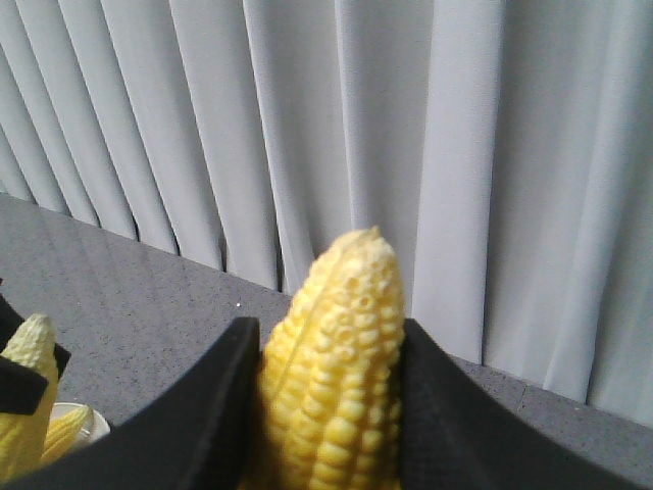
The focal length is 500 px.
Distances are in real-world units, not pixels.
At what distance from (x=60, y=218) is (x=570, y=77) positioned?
42.76 inches

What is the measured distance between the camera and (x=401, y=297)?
10.0 cm

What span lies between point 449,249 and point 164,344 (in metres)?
0.443

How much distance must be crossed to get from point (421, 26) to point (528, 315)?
355mm

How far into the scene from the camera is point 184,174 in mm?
821

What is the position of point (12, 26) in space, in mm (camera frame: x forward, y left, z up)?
(856, 533, 345)

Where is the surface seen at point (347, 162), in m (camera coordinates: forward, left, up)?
(0.608, -0.023, 0.081)

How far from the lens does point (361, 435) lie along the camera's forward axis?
9.3 cm

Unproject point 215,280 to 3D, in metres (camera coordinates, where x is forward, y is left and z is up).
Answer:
(0.887, 0.198, -0.089)

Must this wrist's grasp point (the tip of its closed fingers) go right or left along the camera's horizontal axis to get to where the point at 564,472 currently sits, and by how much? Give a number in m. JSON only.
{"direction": "right", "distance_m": 0.029}

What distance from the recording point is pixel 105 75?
2.594ft

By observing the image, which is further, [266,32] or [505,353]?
[505,353]

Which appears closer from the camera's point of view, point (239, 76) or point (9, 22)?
point (239, 76)

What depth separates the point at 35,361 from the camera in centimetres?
29.1

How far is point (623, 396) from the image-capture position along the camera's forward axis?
0.571 meters

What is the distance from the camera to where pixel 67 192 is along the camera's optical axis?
1.073 meters

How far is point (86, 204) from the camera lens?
3.497ft

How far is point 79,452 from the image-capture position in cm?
6.5

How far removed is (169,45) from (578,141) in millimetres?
526

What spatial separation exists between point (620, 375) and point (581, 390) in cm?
4.6

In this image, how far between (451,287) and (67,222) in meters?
0.902

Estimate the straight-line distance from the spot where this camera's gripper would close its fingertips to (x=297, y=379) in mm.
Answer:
27

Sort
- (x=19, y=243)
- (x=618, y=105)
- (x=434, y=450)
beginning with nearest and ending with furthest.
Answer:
1. (x=434, y=450)
2. (x=618, y=105)
3. (x=19, y=243)

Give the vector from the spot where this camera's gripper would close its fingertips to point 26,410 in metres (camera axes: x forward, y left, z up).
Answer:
(0.168, 0.172, -0.073)

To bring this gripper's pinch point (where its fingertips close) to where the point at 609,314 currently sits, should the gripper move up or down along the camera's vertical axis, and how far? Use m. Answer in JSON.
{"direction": "down", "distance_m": 0.061}

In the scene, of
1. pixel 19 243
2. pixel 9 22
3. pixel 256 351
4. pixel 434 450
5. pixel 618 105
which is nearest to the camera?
pixel 434 450

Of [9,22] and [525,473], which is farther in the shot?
[9,22]
